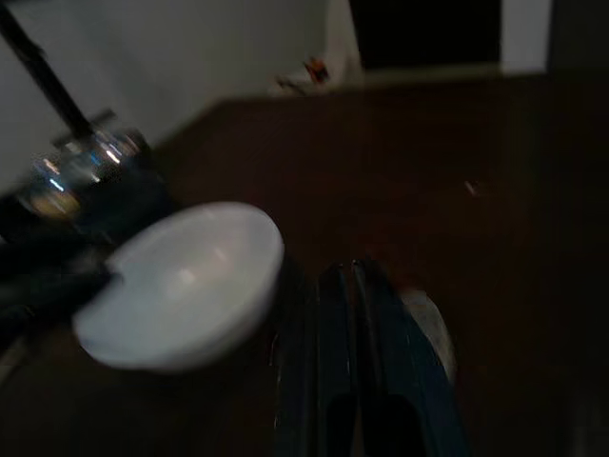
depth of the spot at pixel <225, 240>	0.362 m
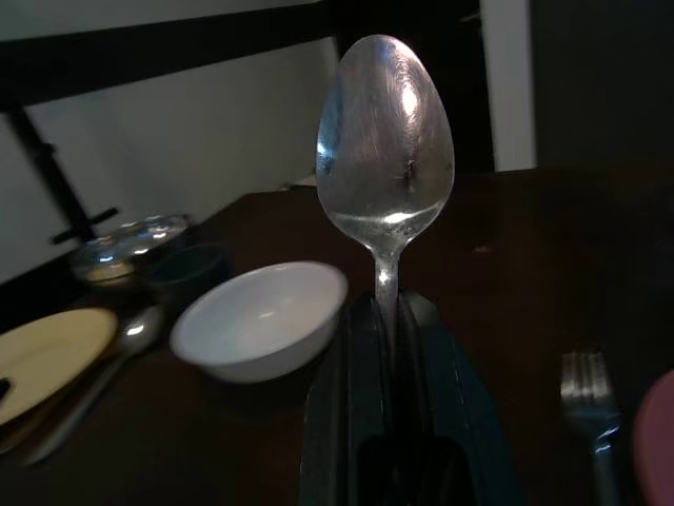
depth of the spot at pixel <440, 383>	0.073 m
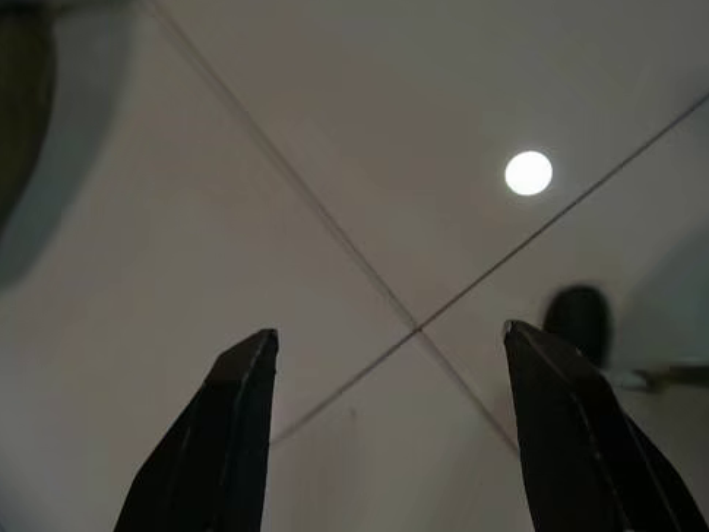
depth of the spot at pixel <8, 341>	0.856 m
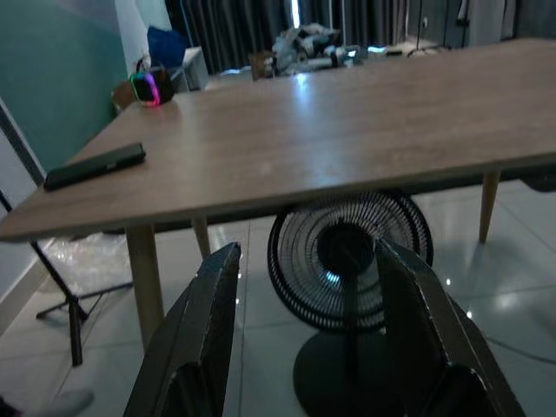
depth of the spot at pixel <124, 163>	0.598 m
